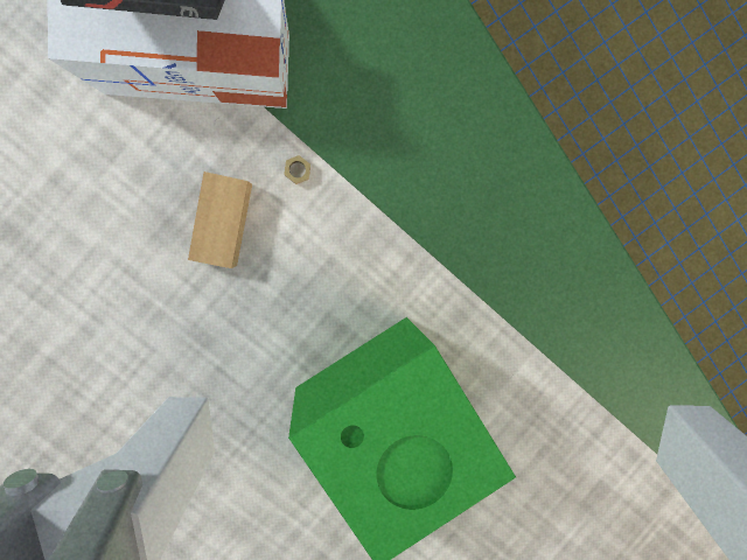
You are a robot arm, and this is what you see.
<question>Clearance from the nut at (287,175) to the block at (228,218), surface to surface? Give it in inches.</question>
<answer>0.7</answer>
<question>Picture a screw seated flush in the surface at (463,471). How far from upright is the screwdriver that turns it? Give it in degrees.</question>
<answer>0</answer>
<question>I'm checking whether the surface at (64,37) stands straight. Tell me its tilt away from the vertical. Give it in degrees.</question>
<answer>90</answer>
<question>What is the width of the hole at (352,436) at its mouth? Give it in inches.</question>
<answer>0.4</answer>
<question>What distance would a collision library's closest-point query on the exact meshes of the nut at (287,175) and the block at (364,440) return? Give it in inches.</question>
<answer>3.6</answer>
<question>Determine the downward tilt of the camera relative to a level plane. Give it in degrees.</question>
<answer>82</answer>
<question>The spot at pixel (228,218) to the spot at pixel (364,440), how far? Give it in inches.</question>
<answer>4.9</answer>
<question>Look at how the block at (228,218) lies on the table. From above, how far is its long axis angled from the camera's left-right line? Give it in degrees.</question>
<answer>78</answer>
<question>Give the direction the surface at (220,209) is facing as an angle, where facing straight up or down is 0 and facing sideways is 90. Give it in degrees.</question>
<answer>0</answer>
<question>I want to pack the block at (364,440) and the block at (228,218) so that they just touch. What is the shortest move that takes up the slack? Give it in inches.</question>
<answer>2.9</answer>
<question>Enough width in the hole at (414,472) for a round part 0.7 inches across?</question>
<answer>Yep.</answer>
